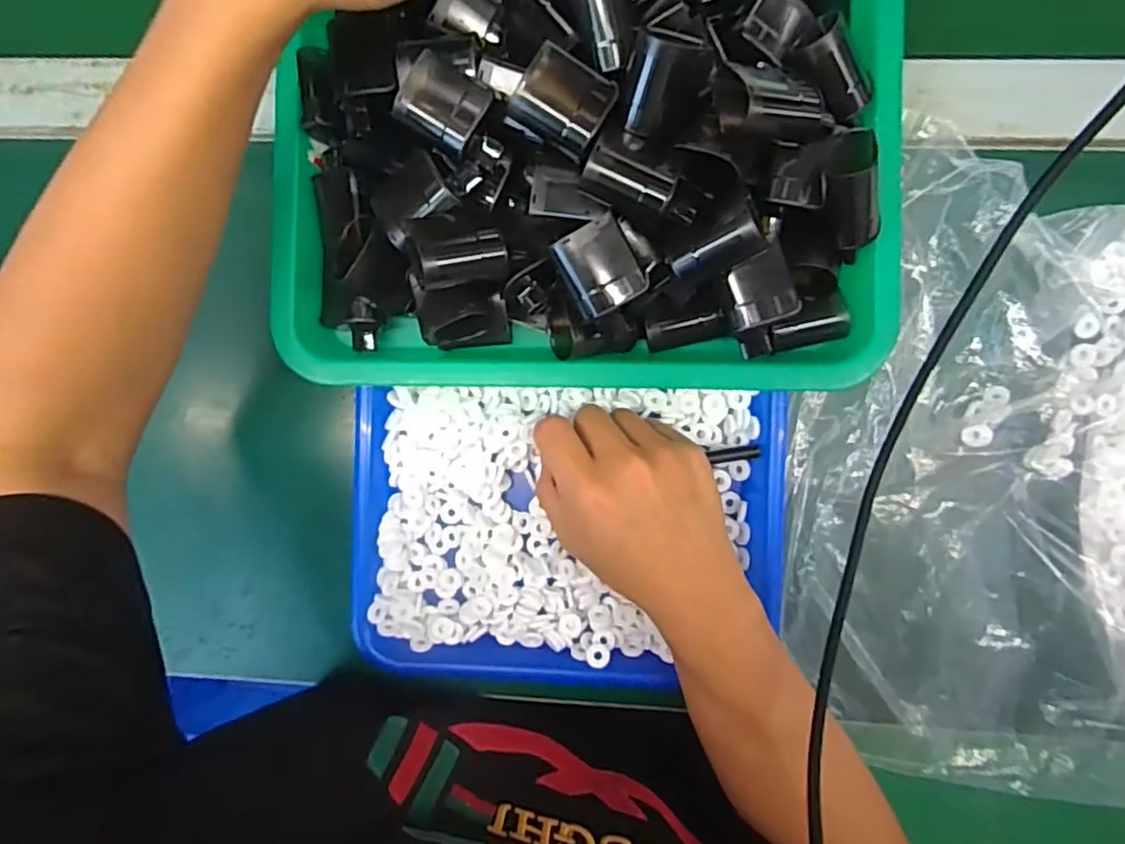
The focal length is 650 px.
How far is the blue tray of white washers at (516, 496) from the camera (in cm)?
38.6
